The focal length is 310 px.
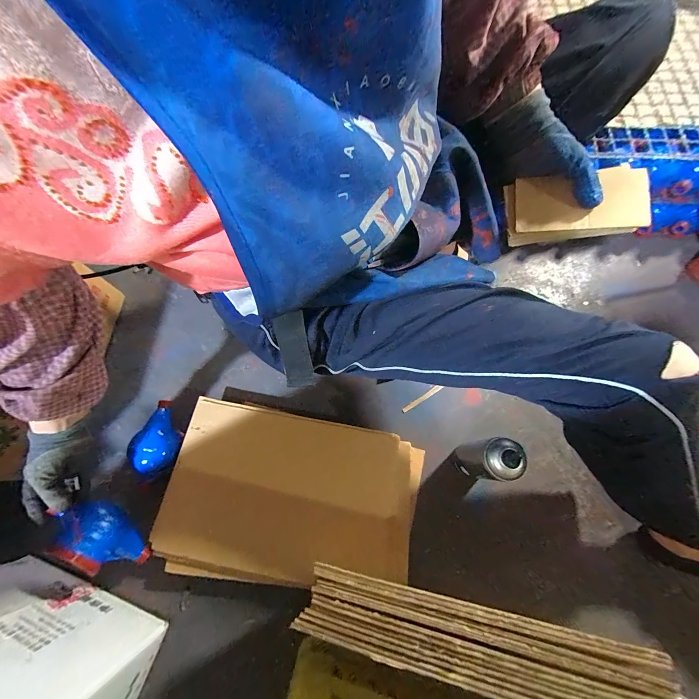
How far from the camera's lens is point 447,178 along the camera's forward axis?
0.325 meters

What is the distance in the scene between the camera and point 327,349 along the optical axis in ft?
1.133

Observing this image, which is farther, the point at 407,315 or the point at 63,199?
the point at 407,315

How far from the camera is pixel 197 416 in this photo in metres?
0.589

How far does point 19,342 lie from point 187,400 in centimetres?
40.2

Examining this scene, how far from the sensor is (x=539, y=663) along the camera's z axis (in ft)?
1.063

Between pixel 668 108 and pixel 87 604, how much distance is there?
140.7 cm

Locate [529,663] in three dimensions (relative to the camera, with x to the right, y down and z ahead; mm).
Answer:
(189, 329, 324)

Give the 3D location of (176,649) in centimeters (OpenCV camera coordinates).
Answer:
(-31.0, 53.9, 55.4)

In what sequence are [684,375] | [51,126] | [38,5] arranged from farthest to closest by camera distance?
1. [684,375]
2. [51,126]
3. [38,5]

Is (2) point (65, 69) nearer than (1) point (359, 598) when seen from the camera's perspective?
Yes

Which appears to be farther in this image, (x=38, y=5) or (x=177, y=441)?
(x=177, y=441)

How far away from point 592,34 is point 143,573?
3.524 feet

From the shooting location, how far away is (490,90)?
12.76 inches

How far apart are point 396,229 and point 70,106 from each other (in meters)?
0.191

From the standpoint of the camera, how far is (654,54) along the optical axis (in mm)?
373

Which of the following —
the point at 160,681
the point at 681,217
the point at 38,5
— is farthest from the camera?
the point at 681,217

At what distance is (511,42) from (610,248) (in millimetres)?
655

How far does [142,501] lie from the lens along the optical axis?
1.988ft

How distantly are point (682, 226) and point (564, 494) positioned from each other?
0.661 m

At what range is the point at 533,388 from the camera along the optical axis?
1.084 feet

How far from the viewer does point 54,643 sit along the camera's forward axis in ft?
1.342

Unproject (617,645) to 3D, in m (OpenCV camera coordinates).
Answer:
(0.284, 0.315, 0.328)
